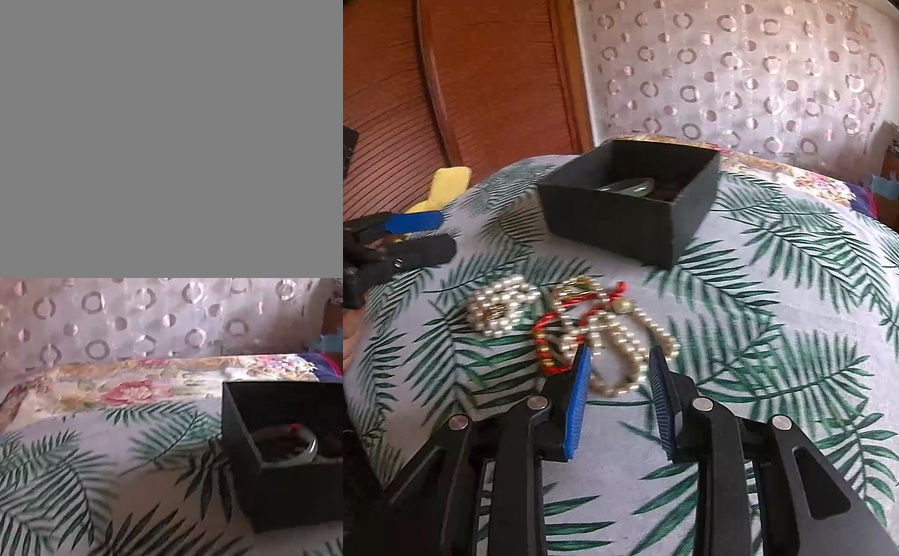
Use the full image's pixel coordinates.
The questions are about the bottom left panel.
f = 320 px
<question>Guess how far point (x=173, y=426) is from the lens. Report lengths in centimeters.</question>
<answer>32.4 cm.</answer>
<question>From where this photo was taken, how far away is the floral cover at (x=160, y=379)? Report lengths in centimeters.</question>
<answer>125.8 cm.</answer>
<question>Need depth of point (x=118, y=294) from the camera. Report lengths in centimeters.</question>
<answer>190.9 cm.</answer>
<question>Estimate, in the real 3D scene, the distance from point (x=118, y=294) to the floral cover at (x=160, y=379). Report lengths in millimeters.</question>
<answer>973 mm.</answer>
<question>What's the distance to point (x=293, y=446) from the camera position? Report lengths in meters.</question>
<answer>0.252 m.</answer>
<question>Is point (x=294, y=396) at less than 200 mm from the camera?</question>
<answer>No.</answer>
